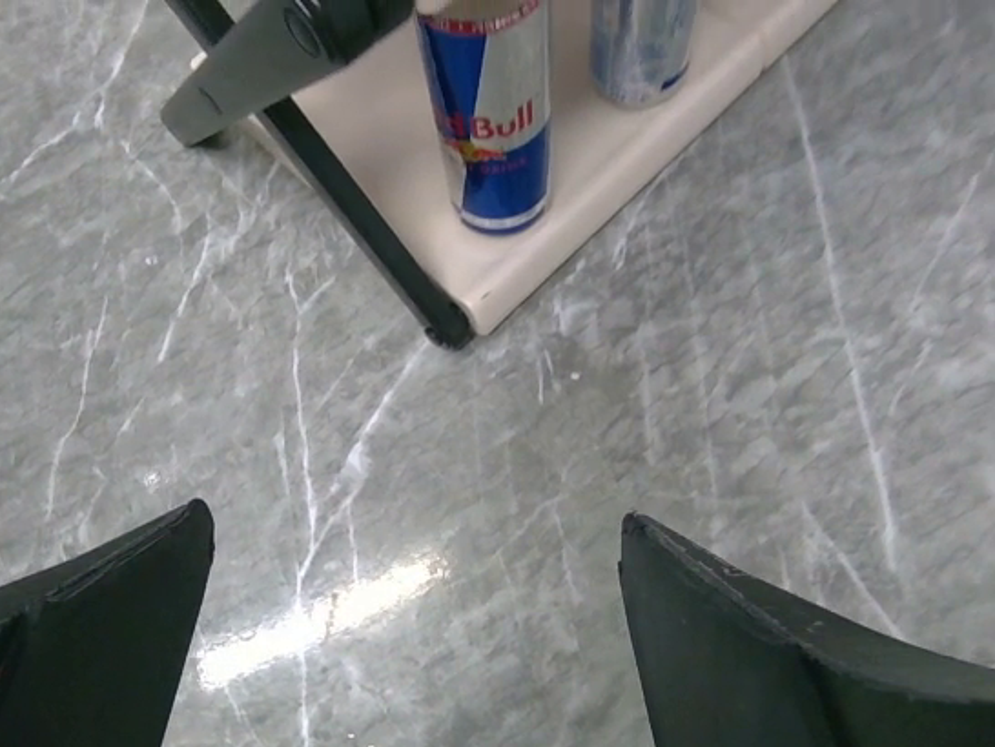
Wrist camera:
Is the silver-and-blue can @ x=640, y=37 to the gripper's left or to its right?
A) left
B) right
B
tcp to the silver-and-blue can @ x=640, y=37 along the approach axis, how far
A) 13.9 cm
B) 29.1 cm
B
